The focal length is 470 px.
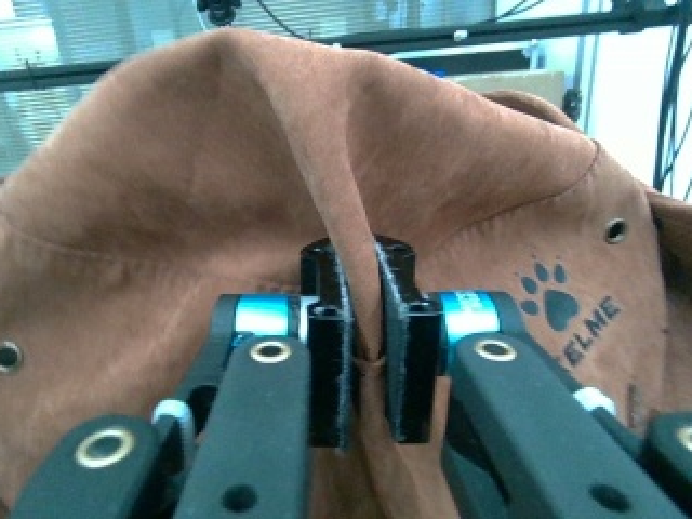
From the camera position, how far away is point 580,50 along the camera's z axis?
66.33 inches

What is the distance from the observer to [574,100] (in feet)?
5.662

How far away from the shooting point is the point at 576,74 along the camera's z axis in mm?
1715

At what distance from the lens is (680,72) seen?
986mm

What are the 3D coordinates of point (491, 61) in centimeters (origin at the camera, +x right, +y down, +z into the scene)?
(55.8, -76.4, 186.2)

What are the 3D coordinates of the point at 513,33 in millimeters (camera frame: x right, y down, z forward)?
(344, -468, 1001)

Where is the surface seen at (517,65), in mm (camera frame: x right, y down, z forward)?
(665, -756, 1890)

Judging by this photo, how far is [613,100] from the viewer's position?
1.738 meters

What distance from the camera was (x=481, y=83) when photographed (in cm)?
169.7

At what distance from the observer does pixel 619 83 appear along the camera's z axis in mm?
1717

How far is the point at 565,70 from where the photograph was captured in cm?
178.0

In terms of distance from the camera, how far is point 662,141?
1060 millimetres
